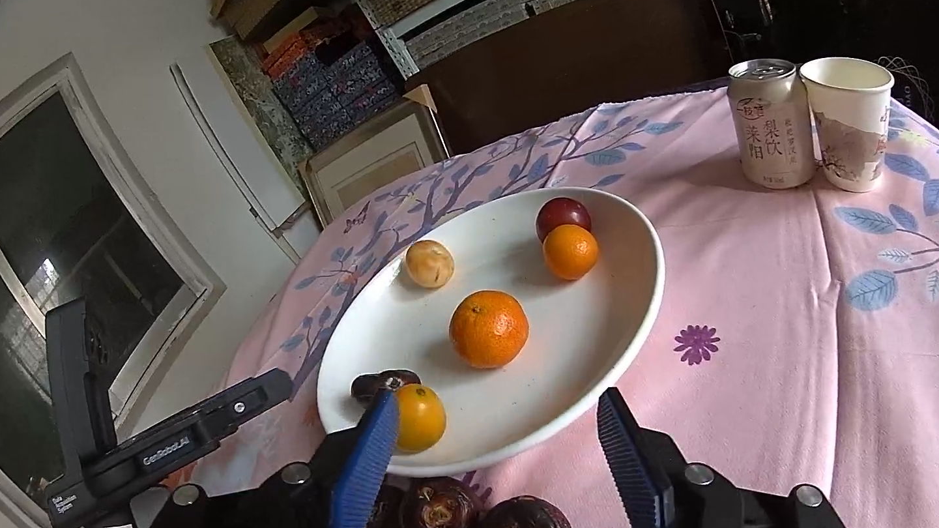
(1) Please say whether the large orange at [488, 324] is too wide for gripper fingers that open to 0.02 m. True or false?
Solution: true
(2) With respect to the large orange at [488, 324], what is the relative position of the plate at [589, 327] along the camera's left/right, up/down and forward/back axes? Use m. Roughly is fine.
Solution: right by 0.06, down by 0.00 and forward by 0.01
